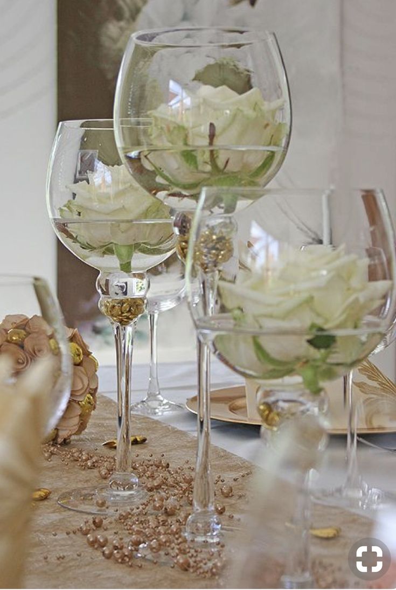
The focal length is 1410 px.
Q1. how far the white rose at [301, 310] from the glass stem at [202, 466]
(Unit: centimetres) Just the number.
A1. 22.2

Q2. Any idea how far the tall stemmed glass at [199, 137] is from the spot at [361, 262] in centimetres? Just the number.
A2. 19.0

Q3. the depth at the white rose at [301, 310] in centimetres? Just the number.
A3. 86.3

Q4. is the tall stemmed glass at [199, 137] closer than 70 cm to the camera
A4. no

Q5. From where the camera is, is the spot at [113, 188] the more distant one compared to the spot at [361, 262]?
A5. yes

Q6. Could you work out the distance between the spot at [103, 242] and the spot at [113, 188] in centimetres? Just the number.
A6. 4.6

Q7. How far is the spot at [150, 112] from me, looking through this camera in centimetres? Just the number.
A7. 105.6

